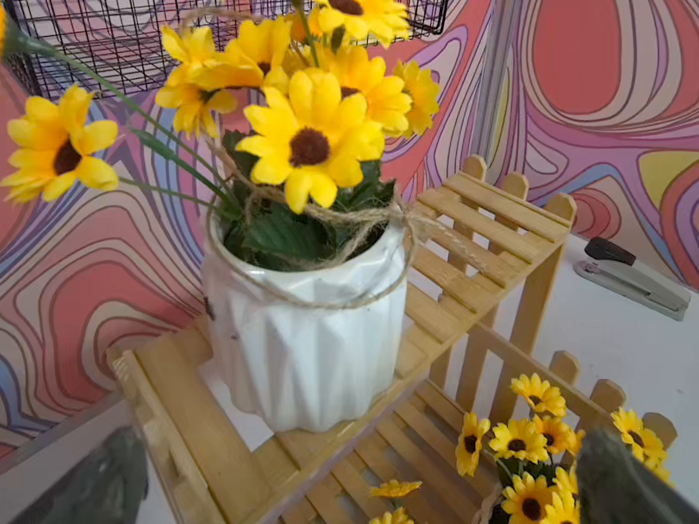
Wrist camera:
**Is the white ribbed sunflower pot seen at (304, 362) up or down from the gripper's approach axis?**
down

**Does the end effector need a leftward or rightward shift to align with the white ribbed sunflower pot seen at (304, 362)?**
left

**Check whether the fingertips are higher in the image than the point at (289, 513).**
yes

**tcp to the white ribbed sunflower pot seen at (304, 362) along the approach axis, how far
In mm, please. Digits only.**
60

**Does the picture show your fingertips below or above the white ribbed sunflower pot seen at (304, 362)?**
below

